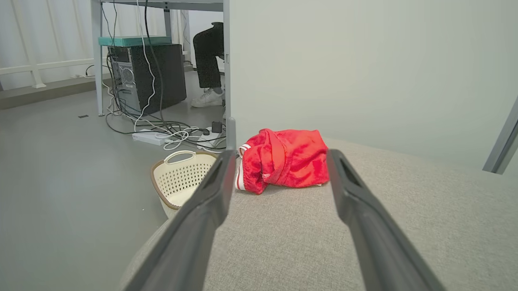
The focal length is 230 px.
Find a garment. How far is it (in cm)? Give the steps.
Pixel: (209, 44)
Edges: (208, 29), (209, 87)
Size in pixels = sqrt((209 - 208)**2 + (87 - 29)**2) = 58 px
True size ~ 44.5 cm
Depth = focal length * true size / size in pixels = 230 * 44.5 / 58 = 176.5 cm
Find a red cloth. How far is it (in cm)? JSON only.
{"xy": [283, 154], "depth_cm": 37.3}
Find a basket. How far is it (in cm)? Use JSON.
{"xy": [176, 176], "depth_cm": 86.2}
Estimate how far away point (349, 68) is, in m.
0.78
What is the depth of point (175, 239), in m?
0.06
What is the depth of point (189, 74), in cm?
291.9
